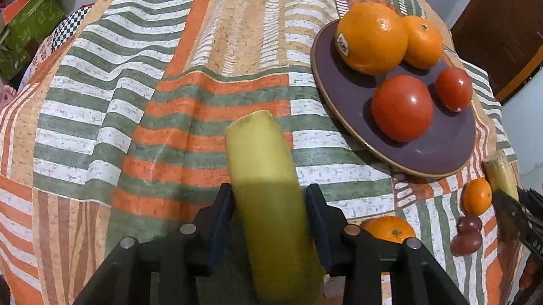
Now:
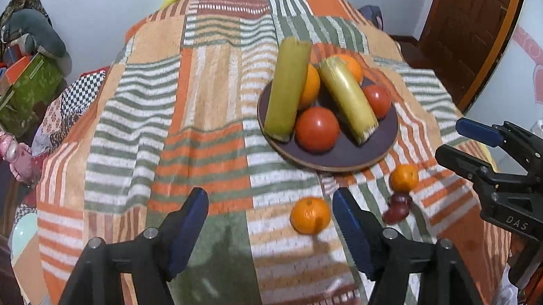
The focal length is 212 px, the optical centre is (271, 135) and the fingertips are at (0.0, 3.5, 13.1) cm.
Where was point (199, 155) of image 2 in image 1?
[209, 116]
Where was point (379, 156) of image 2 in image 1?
[465, 161]
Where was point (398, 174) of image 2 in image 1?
[475, 192]
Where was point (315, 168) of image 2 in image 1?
[392, 165]
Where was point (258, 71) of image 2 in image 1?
[309, 8]
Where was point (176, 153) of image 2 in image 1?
[171, 107]
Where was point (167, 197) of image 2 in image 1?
[148, 183]
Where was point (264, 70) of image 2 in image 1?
[317, 9]
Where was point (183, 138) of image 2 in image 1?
[187, 84]
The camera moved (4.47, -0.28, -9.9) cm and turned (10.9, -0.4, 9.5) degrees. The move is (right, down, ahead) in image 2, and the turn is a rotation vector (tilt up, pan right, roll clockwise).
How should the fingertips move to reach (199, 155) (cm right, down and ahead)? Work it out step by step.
In image 1: (209, 116)
Lens distortion: too large to triangulate
Depth ≈ 24.7 cm
Right of the camera ≈ -8.8 cm
Down from the camera ≈ 2.4 cm
Offset = (right, down, depth) − fingertips = (-8.8, 2.4, 24.7) − (0.0, 3.5, 13.1) = (-8.8, -1.1, 11.6) cm
Would closing now pinch that exact spot? no
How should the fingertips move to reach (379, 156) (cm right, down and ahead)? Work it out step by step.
In image 1: (465, 161)
Lens distortion: too large to triangulate
Depth ≈ 22.1 cm
Right of the camera ≈ 12.4 cm
Down from the camera ≈ 2.4 cm
Offset = (right, down, depth) − fingertips = (12.4, 2.4, 22.1) − (0.0, 3.5, 13.1) = (12.4, -1.1, 9.0) cm
Would closing now pinch that exact spot? no
